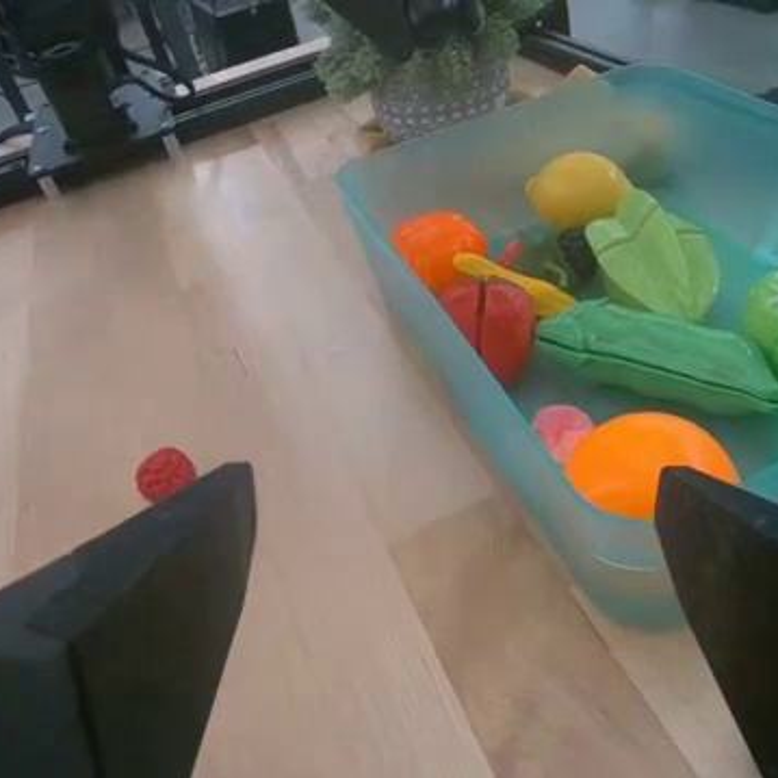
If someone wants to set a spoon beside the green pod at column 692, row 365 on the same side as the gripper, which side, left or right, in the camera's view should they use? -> left
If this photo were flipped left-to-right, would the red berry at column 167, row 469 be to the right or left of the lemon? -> right
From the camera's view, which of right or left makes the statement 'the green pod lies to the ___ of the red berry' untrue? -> left
